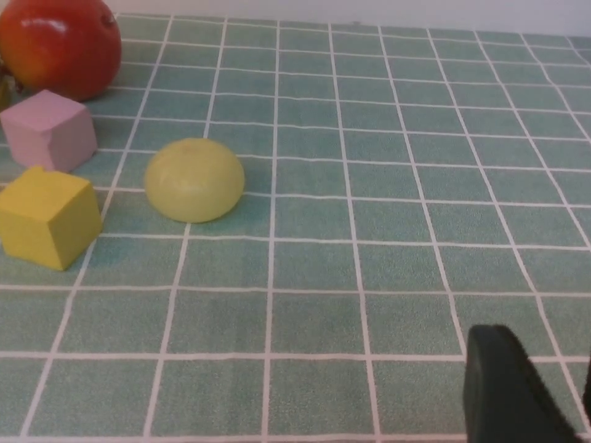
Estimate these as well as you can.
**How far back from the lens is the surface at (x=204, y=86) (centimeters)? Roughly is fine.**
Estimated at 45 cm.

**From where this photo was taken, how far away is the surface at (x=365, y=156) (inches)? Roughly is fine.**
It's about 15 in away.

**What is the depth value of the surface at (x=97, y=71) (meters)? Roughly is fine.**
I'd estimate 0.40 m.

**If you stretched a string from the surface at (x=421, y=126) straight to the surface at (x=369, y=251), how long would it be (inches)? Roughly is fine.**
Estimated: 6 in.

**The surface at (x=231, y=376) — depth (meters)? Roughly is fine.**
I'd say 0.26 m.

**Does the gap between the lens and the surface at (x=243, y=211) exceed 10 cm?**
yes

